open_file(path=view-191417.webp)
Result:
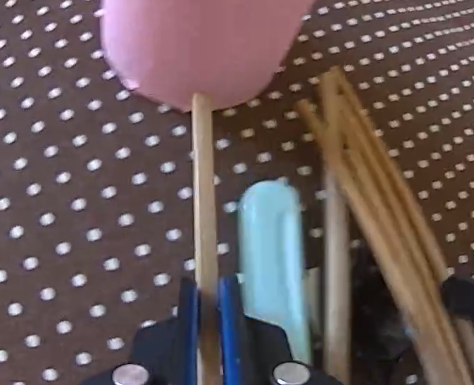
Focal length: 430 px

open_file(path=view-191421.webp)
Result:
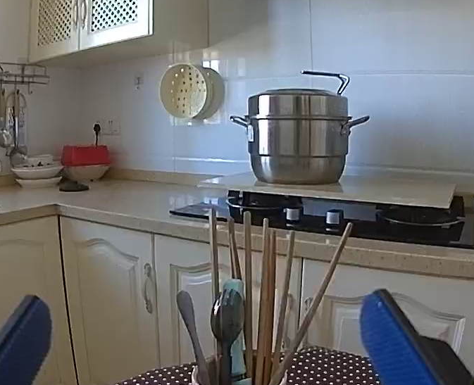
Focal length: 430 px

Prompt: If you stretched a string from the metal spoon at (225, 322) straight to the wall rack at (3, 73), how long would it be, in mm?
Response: ~1670 mm

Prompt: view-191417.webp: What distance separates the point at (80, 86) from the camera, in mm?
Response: ~158 mm

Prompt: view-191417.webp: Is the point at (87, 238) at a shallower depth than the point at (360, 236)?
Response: yes

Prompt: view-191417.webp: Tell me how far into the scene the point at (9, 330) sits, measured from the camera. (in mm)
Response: ~118 mm

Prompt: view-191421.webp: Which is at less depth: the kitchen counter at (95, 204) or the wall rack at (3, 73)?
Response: the kitchen counter

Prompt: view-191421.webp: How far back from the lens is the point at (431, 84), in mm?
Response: ~1212 mm

